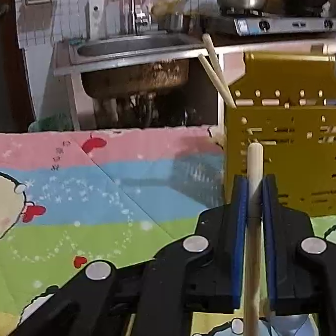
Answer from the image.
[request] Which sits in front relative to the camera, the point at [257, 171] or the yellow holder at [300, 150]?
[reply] the point at [257, 171]
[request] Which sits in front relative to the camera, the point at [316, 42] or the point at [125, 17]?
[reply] the point at [316, 42]
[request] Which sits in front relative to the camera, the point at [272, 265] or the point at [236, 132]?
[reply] the point at [272, 265]
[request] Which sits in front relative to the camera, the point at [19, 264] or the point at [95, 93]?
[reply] the point at [19, 264]
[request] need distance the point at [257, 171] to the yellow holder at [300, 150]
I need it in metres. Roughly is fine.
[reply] ~0.18m
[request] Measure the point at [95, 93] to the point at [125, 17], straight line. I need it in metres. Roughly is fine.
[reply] ~0.53m
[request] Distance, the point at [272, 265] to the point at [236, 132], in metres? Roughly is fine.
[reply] ~0.21m
